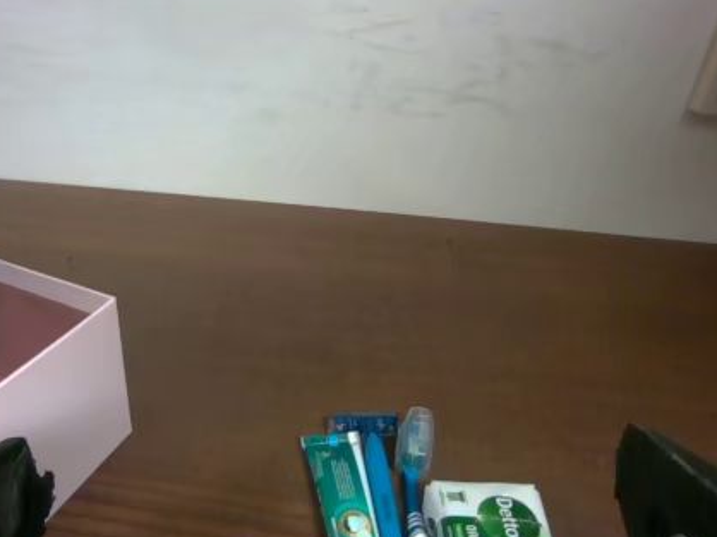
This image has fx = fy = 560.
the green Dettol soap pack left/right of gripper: right
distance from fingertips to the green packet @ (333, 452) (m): 0.22
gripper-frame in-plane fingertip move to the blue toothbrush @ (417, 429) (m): right 0.06 / down 0.14
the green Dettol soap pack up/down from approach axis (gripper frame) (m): down 0.14
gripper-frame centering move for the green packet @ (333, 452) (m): right 0.02 / down 0.15
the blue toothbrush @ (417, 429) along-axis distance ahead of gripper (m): 0.17
